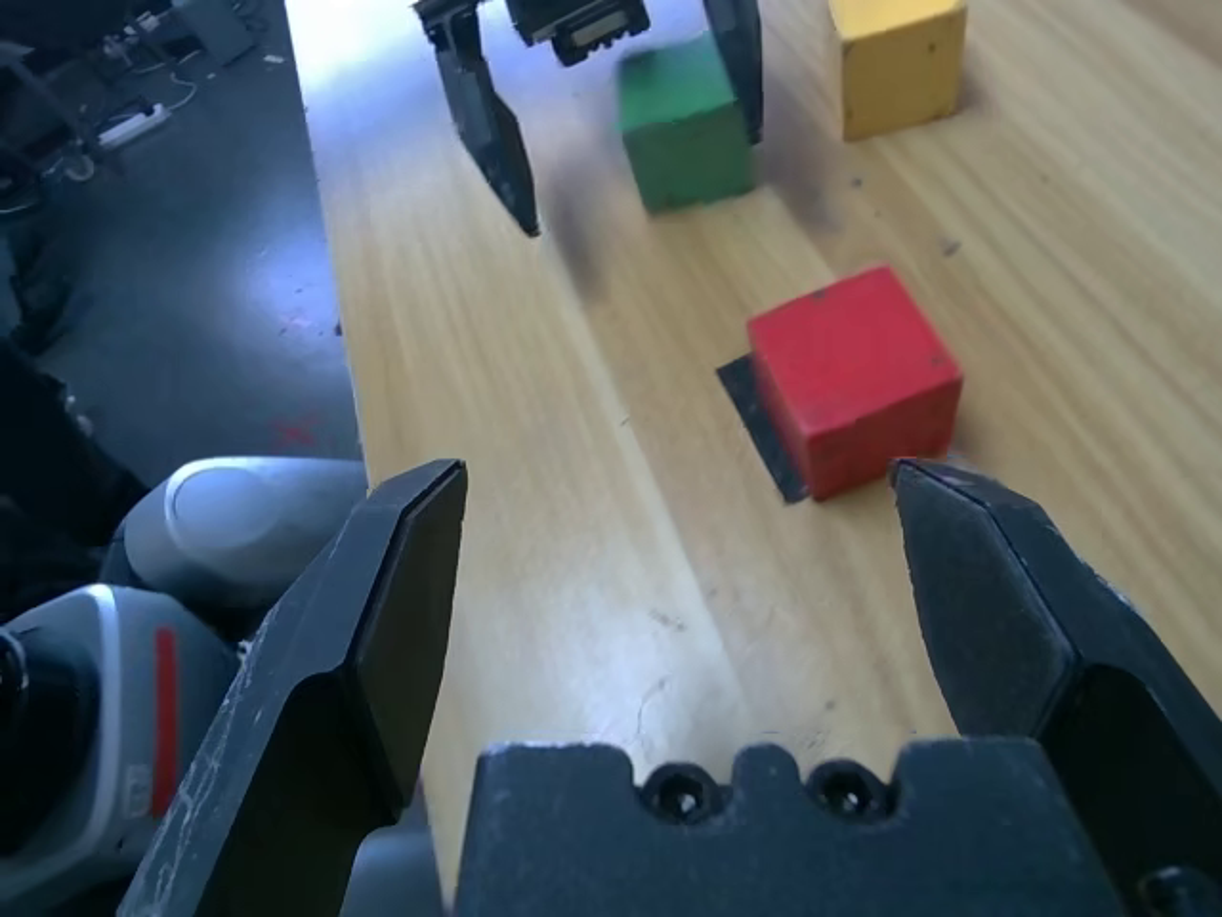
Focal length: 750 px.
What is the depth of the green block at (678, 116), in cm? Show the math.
Real size: about 5.7 cm
Endpoints: (659, 49), (704, 201)
Apparent size = sqrt((704 - 659)^2 + (201 - 49)^2) = 159 px
Distance from the camera = focal length * real size / apparent size = 750 * 5.7 / 159 = 26.9 cm
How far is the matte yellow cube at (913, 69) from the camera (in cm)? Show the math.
Real size: about 4.2 cm
Endpoints: (841, 69), (961, 69)
Apparent size = 961 - 841 = 120 px
Distance from the camera = focal length * real size / apparent size = 750 * 4.2 / 120 = 26.2 cm
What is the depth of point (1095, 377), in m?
0.211
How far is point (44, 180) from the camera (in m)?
2.225
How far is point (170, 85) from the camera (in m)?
2.318
